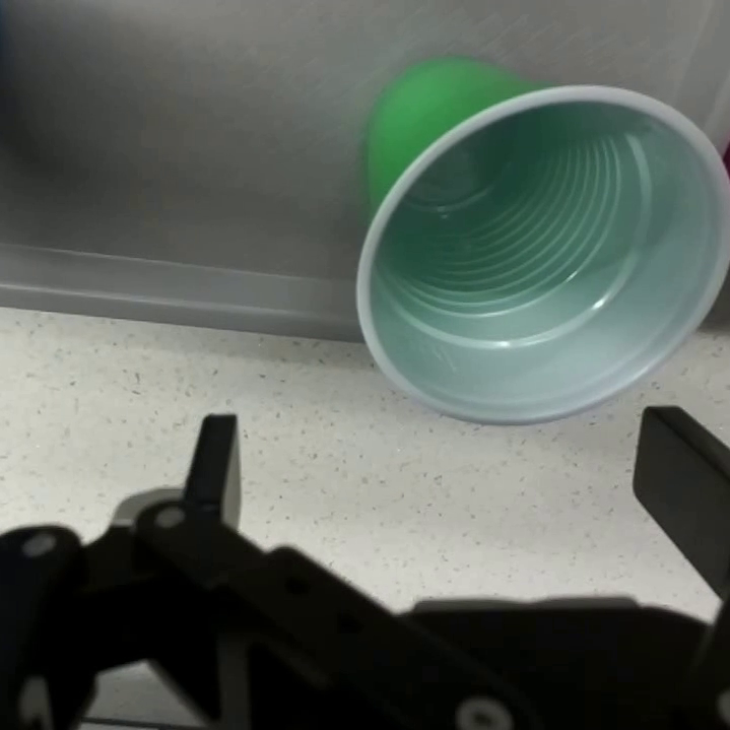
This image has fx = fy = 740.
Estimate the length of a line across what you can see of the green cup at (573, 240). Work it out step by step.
Real size ≈ 9.0 cm
Endpoints: (368, 343), (723, 166)
Apparent size = √((723 − 368)² + (343 − 166)²) = 397 px
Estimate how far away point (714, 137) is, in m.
0.272
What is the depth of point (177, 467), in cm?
37.1
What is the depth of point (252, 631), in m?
0.090
